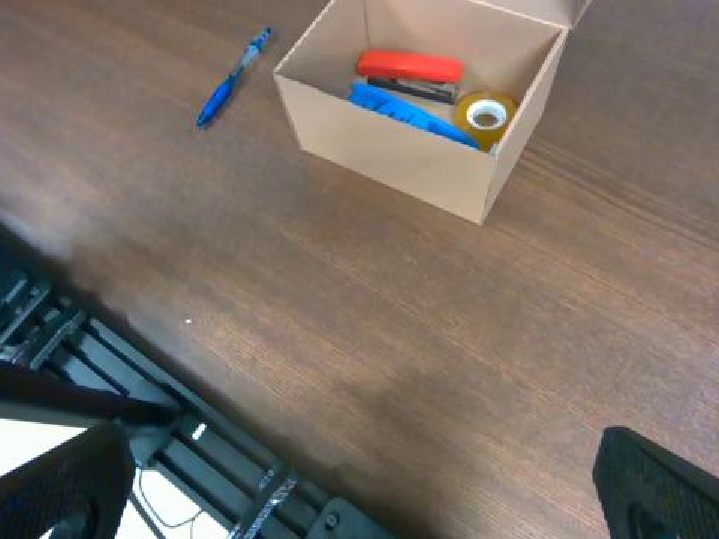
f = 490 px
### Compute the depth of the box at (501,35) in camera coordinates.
406 mm

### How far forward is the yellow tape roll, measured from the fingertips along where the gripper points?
406 mm

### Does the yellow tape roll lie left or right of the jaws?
right

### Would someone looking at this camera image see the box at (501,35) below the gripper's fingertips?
no

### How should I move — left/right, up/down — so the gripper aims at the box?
right by 111 mm; up by 81 mm

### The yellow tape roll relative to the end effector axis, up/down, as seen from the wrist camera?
up by 17 mm

